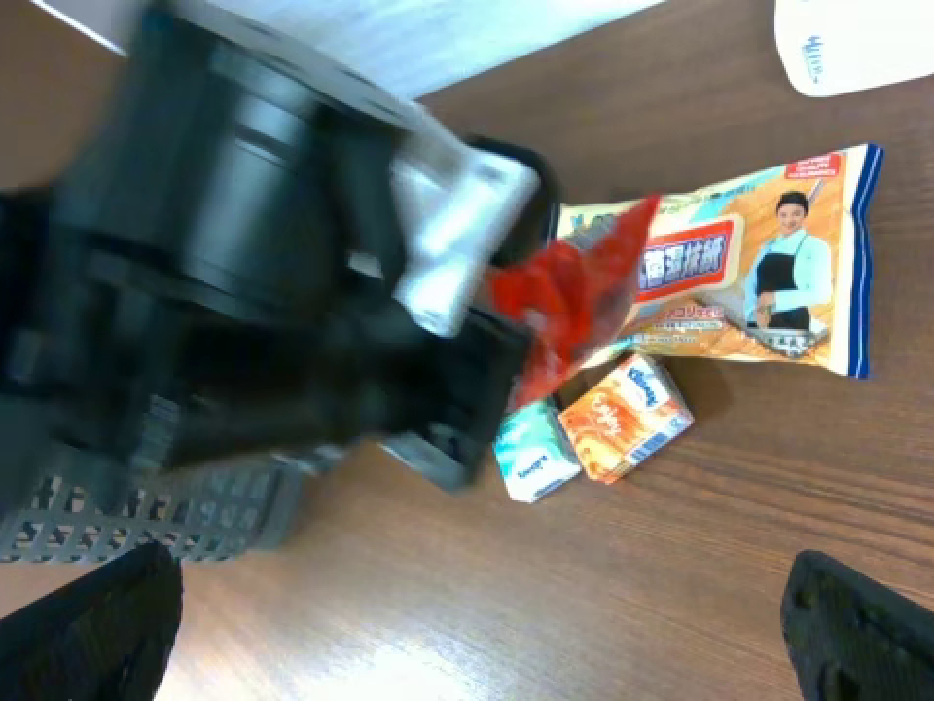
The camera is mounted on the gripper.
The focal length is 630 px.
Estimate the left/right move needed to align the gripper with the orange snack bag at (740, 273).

Right: 0.153 m

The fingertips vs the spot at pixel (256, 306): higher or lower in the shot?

Lower

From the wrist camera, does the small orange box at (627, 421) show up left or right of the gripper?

Right

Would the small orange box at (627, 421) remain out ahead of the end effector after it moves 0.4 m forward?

No

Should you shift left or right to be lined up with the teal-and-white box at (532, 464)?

Right

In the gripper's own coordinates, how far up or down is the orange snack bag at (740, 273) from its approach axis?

Down: 0.043 m

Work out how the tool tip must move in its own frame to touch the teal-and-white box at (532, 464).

Right: 0.035 m; down: 0.185 m; forward: 0.297 m

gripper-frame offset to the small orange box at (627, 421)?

Right: 0.093 m; down: 0.138 m; forward: 0.276 m

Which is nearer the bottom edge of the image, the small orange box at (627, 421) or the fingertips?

The fingertips

